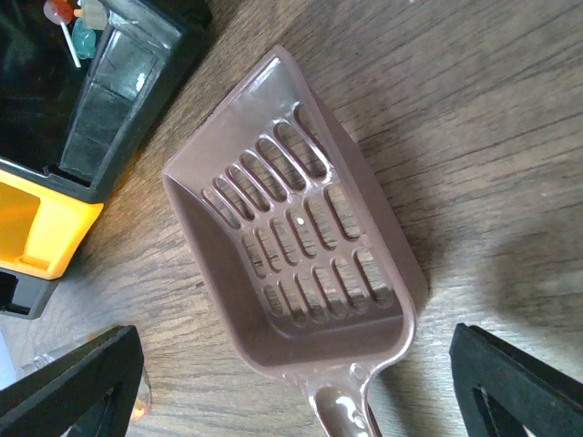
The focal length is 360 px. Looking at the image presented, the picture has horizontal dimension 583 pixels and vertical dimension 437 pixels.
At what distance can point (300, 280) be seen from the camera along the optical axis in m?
0.15

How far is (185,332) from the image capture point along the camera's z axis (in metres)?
0.22

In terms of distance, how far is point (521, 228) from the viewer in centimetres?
9.4

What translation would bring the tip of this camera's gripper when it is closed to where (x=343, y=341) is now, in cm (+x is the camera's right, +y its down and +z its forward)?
(1.8, 0.9, 3.1)

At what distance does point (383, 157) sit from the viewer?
4.50 inches

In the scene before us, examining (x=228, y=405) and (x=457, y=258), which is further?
(x=228, y=405)

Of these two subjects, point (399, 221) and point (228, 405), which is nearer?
point (399, 221)

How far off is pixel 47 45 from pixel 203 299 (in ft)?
0.61

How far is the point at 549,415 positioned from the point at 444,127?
72 millimetres

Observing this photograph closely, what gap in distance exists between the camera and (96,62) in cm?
12.9

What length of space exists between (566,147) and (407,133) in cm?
3.9

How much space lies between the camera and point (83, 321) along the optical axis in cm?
34.3

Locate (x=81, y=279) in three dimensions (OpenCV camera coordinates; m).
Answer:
(-0.190, 0.055, 0.321)

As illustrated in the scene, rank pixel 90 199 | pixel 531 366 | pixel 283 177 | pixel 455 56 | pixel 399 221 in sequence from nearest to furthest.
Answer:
1. pixel 531 366
2. pixel 455 56
3. pixel 399 221
4. pixel 283 177
5. pixel 90 199

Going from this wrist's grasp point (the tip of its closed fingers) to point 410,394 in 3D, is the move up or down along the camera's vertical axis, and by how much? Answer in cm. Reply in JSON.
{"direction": "down", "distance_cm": 2.9}

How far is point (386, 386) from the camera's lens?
0.13m

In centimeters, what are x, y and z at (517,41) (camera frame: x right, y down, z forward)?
(5.6, -4.3, 8.6)

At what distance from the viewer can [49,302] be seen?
0.41m

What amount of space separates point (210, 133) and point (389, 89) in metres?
0.07

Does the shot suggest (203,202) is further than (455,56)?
Yes

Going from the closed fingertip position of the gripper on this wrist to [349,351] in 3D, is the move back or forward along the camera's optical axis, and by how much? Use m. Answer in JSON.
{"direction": "forward", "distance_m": 0.021}

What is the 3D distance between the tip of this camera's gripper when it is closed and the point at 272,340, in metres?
0.06

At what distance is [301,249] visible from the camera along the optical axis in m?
0.14

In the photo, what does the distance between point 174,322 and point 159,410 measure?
0.10 metres

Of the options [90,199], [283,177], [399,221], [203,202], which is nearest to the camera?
[399,221]

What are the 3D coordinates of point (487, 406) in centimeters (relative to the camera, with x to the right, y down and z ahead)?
(4.5, 4.3, 8.1)

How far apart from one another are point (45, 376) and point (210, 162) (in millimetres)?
95
